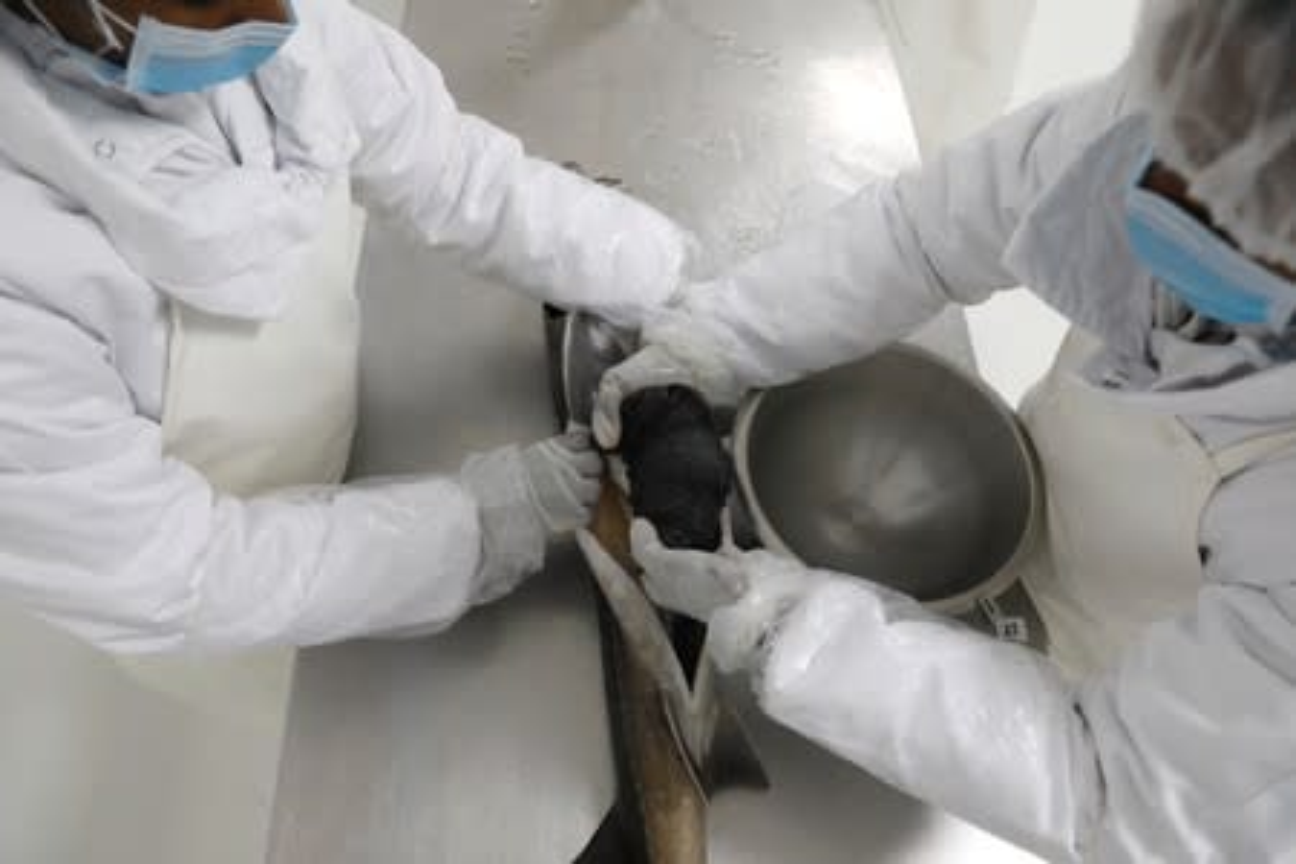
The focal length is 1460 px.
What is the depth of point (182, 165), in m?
1.34
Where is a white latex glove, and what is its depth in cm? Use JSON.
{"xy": [724, 591], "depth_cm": 145.5}
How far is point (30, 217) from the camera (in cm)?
124.5
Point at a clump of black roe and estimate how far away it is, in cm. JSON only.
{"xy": [678, 465], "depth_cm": 154.9}
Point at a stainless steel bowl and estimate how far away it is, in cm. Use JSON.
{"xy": [891, 476], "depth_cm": 170.1}
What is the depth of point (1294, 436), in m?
1.26
